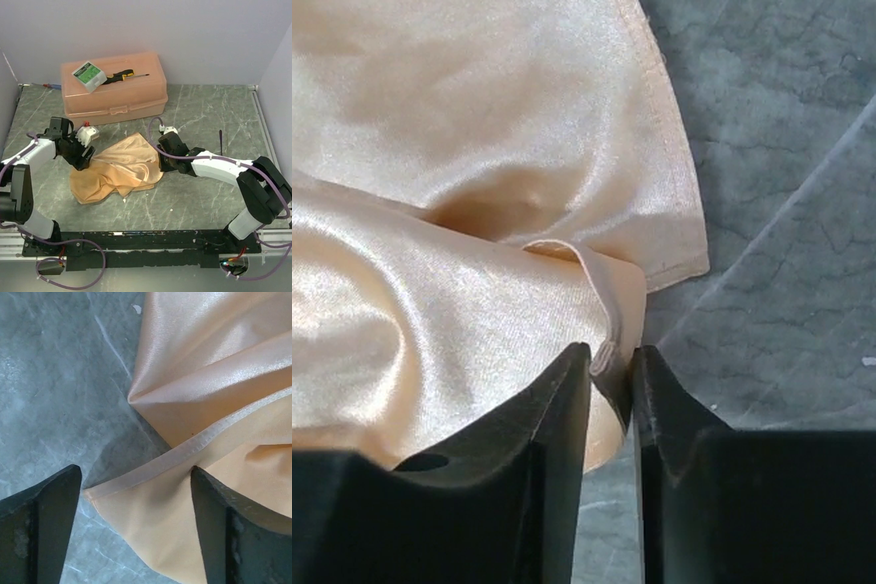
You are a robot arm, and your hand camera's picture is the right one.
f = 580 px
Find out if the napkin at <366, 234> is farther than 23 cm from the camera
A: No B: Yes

A

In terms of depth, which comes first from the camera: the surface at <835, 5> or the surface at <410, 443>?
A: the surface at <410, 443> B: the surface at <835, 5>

B

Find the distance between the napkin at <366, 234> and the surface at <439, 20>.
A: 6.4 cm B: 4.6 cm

A

